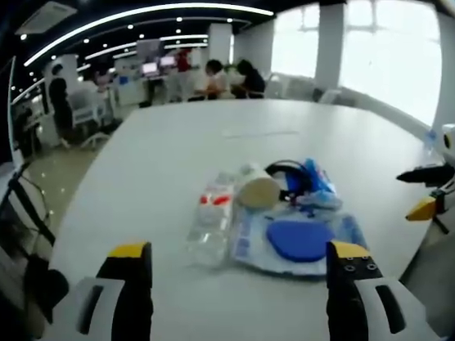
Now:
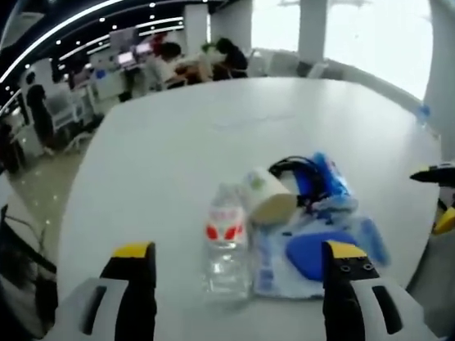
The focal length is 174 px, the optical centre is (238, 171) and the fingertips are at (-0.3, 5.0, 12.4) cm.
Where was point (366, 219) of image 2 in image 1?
[348, 216]
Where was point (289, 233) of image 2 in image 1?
[271, 218]
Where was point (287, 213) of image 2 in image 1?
[272, 200]
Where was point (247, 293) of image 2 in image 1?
[224, 258]
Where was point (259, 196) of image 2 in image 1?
[246, 179]
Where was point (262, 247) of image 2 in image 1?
[244, 221]
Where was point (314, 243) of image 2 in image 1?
[293, 229]
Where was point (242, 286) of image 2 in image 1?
[221, 252]
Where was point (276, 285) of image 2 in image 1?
[251, 254]
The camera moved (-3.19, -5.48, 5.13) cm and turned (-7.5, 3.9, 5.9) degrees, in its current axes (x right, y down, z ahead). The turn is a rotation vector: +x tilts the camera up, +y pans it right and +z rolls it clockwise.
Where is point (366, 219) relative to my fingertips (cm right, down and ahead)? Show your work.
Same point in image 1: (348, 216)
Lens distortion: too large to triangulate
Depth by eye ~ 22.4 cm
Right of the camera ~ 21.4 cm
Down from the camera ~ 8.0 cm
From the fingertips = (right, down, depth) - fingertips = (21.4, 8.0, 22.4) - (-0.3, 5.0, 12.4) = (21.7, 3.0, 10.0) cm
Would closing now pinch that exact spot? no
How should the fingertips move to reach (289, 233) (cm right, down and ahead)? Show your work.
Same point in image 1: (271, 218)
Lens distortion: too large to triangulate
Depth by eye ~ 23.1 cm
Right of the camera ~ 7.4 cm
Down from the camera ~ 8.9 cm
From the fingertips = (right, down, depth) - fingertips = (7.4, 8.9, 23.1) - (-0.3, 5.0, 12.4) = (7.7, 3.9, 10.7) cm
Would closing now pinch that exact spot? no
